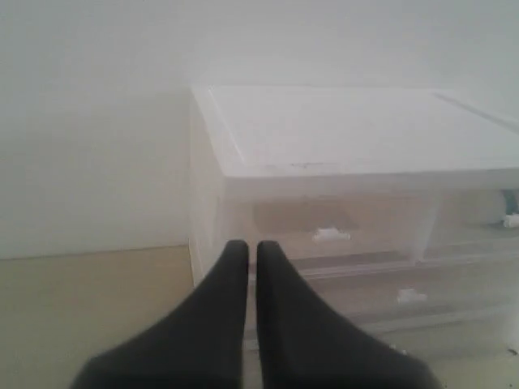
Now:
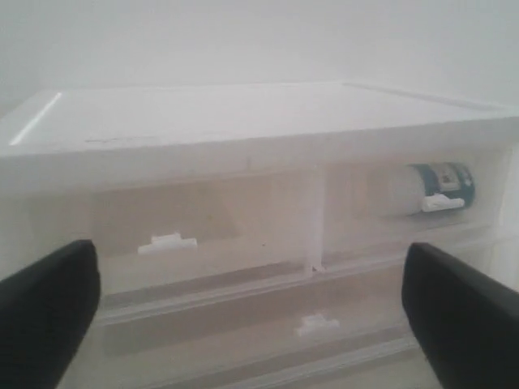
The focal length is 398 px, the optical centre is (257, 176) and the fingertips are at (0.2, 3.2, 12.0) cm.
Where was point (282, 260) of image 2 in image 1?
[390, 250]
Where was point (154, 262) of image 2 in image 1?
[319, 246]
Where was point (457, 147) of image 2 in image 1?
out of view
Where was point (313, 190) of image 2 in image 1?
[428, 206]
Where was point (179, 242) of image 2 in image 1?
[338, 234]
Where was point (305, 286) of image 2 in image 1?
[407, 270]
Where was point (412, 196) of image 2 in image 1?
[495, 212]
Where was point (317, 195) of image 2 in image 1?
[430, 210]
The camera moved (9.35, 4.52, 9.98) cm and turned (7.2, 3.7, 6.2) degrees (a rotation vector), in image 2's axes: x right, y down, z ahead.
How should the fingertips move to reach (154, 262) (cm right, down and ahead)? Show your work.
Match in image 1: (319, 246)
Lens distortion: small
Without the rotation = (319, 246) rotated by (-7.2, -3.7, -6.2) degrees = (304, 292)
Disparity in x = 304 - 154 = 150 px
Pixels from centre = 304 - 257 = 47 px
Depth = (focal length × move right - pixels from centre × move ahead) / disparity = (398 × 9.35 - 47 × 9.98) / 150 = (3721.3 - 469.06) / 150 = 3252.24 / 150 = 21.7 cm
Right of the camera = (x - centre x) × depth / focal length = (154 - 257) × 21.7 / 398 = -5.6 cm
Down from the camera = (y - centre y) × depth / focal length = (262 - 176) × 21.7 / 398 = 4.7 cm
Offset = (right, down, depth) - fingertips = (-5.6, 4.7, 21.7) - (0.2, 3.2, 12.0) = (-5.8, 1.5, 9.7) cm
Would the fingertips close on that exact spot? no
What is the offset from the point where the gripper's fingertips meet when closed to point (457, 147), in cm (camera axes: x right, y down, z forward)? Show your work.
Match in image 1: out of view, so can't triangulate
Depth by eye ≈ 27.5 cm
Right of the camera ≈ 13.6 cm
Down from the camera ≈ -2.0 cm
Offset = (right, down, depth) - fingertips = (13.6, -2.0, 27.5) - (0.2, 3.2, 12.0) = (13.4, -5.2, 15.5) cm
Would the fingertips close on that exact spot? no
